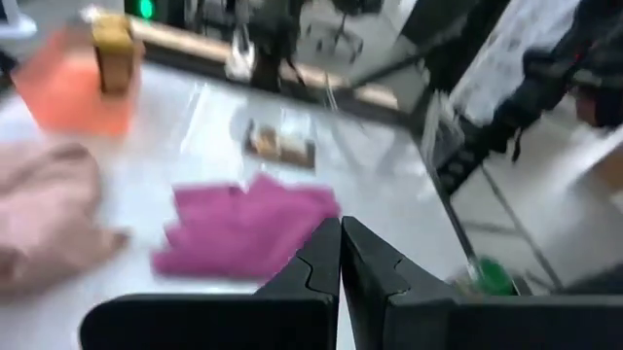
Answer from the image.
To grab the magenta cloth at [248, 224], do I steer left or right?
left
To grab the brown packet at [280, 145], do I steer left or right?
left
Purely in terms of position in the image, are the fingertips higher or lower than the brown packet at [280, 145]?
lower
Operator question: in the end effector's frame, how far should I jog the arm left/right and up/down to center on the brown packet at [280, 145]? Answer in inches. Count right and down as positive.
-2.7, 3.1
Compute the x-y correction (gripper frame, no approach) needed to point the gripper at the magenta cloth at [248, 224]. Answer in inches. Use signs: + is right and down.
-3.5, 4.9
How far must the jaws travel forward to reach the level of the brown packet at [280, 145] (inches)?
17.2
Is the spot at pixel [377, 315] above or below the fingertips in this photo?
below
